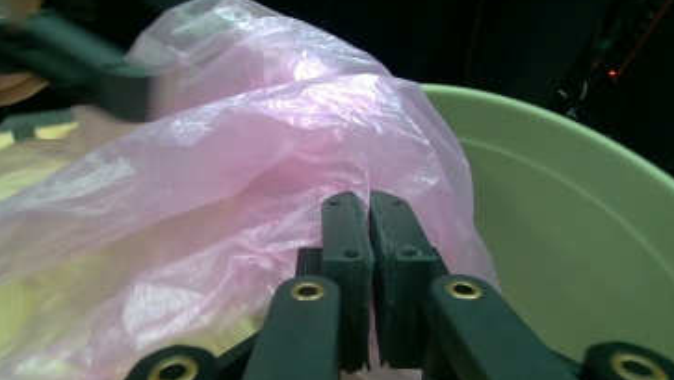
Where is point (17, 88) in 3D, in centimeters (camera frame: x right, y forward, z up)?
(-15.4, 19.2, 4.9)

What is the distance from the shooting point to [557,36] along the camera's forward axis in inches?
54.46

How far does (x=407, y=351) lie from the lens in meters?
0.084

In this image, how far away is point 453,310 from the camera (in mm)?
66

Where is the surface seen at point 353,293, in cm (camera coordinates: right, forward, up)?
(0.3, 8.0, -2.1)

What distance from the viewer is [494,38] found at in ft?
5.068

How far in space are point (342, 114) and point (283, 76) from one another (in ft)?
0.118

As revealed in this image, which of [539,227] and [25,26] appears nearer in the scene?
[25,26]

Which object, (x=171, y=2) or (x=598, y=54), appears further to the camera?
(x=598, y=54)

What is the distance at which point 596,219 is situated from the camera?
23.0cm

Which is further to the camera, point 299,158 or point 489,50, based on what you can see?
point 489,50

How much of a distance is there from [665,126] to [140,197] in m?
1.766

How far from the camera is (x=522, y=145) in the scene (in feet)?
0.802

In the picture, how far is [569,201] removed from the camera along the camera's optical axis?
240 millimetres

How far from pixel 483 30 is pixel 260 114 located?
1603mm

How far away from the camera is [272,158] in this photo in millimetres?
161

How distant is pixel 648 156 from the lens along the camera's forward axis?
1.481 meters

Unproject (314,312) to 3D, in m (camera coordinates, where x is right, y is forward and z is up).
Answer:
(-0.004, 0.066, -0.020)

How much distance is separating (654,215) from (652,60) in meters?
1.746

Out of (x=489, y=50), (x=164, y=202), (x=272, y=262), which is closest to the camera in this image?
(x=272, y=262)

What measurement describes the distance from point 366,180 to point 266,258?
0.047 m

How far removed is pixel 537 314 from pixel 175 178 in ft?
0.789

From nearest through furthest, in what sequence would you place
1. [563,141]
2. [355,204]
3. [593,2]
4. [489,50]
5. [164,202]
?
[355,204] < [164,202] < [563,141] < [593,2] < [489,50]
